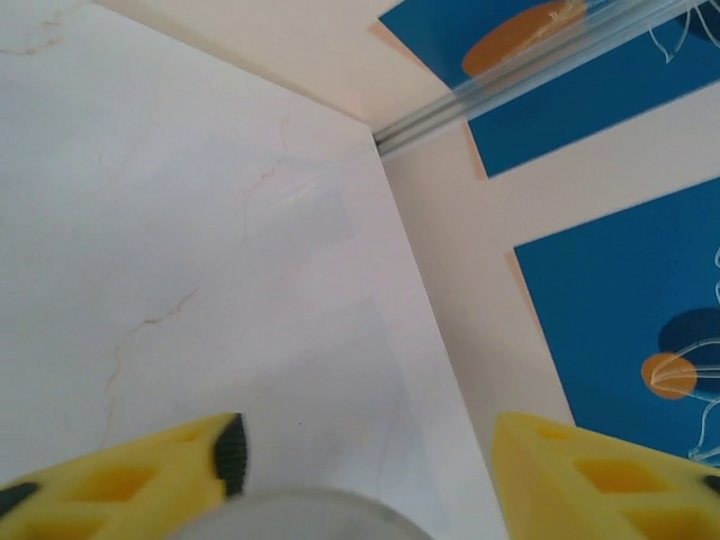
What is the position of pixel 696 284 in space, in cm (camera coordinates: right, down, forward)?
(43.1, 1.9, 56.1)

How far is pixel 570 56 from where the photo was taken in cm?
60.2

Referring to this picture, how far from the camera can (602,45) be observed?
1.929 ft

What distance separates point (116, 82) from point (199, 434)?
0.302m

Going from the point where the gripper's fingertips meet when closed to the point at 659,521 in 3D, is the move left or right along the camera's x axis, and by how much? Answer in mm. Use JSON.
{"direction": "right", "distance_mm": 37}

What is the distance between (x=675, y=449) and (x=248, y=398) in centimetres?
58.6

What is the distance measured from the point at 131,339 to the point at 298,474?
0.158 metres

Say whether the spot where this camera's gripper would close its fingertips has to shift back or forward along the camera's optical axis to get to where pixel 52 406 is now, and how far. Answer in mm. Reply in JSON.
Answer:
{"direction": "forward", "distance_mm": 113}

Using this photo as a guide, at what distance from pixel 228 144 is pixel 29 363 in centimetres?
23.5

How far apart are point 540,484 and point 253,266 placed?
310mm

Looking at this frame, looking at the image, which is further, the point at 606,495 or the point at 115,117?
the point at 115,117

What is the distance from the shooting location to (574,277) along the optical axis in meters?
0.626

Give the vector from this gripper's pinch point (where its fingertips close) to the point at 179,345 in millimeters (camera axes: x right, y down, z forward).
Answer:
(-114, 13, 181)

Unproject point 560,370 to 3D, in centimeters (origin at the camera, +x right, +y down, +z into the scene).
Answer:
(29.2, 14.8, 64.1)

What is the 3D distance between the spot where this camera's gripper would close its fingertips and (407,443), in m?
0.407

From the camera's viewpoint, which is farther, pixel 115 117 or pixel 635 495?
pixel 115 117

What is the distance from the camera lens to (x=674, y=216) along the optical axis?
0.568 metres

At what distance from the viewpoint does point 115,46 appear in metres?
0.307

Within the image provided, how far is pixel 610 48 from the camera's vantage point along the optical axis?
0.589m

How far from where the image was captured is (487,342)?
2.259 ft

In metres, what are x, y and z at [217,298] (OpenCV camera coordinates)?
(-0.101, 0.021, 0.313)

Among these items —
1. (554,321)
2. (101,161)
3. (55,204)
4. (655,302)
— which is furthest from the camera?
(554,321)

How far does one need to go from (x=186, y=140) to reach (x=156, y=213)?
0.076 m

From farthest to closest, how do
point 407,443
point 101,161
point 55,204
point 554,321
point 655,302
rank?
point 554,321 → point 655,302 → point 407,443 → point 101,161 → point 55,204

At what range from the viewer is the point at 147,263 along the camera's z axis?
0.274 metres

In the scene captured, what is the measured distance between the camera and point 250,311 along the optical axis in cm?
33.7

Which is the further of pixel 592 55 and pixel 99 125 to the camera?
pixel 592 55
